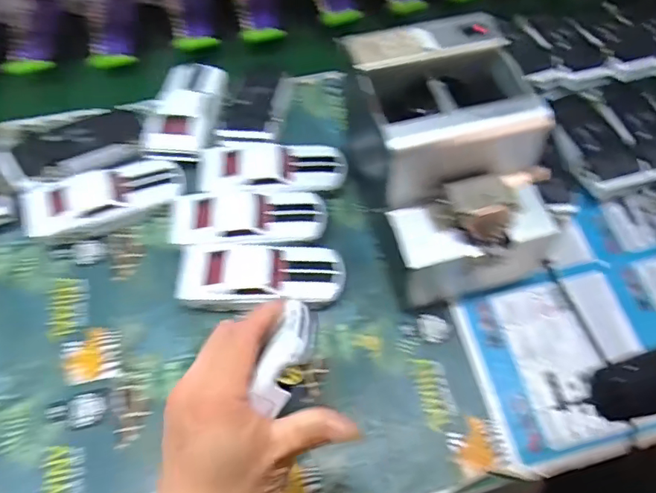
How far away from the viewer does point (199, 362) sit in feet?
1.056

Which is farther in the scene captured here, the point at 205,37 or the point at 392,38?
the point at 205,37

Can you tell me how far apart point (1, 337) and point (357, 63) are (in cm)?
36.8

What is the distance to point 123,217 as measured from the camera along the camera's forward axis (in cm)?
49.2

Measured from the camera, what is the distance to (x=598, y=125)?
50.1 centimetres

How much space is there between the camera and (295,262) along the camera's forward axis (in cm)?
44.8

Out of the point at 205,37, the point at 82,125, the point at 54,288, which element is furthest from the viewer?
the point at 205,37

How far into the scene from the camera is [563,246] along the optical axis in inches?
18.18

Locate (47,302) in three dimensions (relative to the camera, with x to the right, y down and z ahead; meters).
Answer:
(-0.240, 0.049, 0.470)

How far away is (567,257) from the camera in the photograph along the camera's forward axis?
18.08 inches

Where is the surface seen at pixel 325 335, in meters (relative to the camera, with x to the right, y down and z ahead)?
(-0.001, 0.075, 0.440)

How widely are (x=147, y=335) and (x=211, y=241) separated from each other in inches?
3.72

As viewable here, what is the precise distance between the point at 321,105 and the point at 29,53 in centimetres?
32.2

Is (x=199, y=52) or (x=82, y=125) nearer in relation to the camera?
(x=82, y=125)

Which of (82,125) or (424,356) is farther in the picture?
(82,125)

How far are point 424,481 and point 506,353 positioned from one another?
12.5cm

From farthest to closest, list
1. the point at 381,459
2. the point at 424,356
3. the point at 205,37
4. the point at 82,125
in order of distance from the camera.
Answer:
the point at 205,37 > the point at 82,125 > the point at 424,356 > the point at 381,459

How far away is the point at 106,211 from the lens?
1.599ft

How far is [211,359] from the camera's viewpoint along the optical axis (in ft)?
1.049

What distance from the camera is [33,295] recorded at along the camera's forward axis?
0.474m

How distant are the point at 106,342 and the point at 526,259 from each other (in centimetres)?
37.0

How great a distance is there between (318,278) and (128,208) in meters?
0.189

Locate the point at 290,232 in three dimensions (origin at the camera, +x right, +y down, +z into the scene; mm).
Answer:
(-32, -12, 467)
